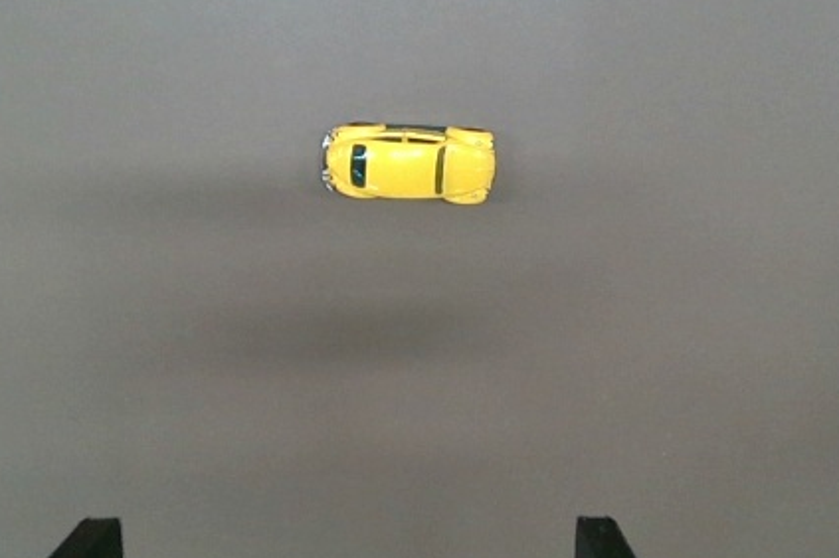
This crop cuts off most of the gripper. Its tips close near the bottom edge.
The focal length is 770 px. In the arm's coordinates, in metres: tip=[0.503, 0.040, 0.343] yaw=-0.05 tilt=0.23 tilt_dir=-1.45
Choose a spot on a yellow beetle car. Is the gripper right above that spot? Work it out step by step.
Yellow beetle car: at (374, 161)
Going straight down, the gripper lands at: (359, 182)
Gap right in the picture ≈ 0.009 m
Gap up in the picture ≈ 0.013 m
Picture right, in the arm's axes = (cos(yaw), sin(yaw)) = (cos(-0.05), sin(-0.05)) = (0.999, -0.050)
Picture up, in the arm's axes = (-sin(yaw), cos(yaw)) = (0.050, 0.999)
Move = gap right × picture right + gap up × picture up = 0.009 × (0.999, -0.050) + 0.013 × (0.050, 0.999) = (0.010, 0.013) m
Goal = tip + move = (0.503, 0.040) + (0.010, 0.013) = (0.513, 0.053) m
Length of the move = √(0.010² + 0.013²) = 0.016 m
Lined up (within 0.02 m)? 0.016 < 0.02, so yes
